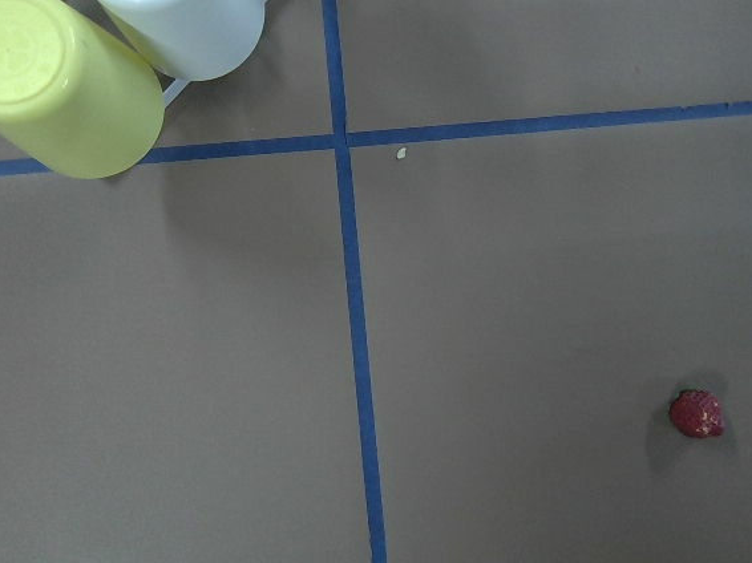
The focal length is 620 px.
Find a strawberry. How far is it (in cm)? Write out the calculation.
Location: (695, 410)
Edges: (697, 391), (697, 437)
Apparent span = 437 - 391 = 46 px
Physical span: about 2.8 cm
Distance from the camera = focal length * physical span / apparent span = 620 * 2.8 / 46 = 37.7 cm
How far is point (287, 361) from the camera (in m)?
0.397
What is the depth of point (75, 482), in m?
0.385
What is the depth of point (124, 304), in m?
0.394
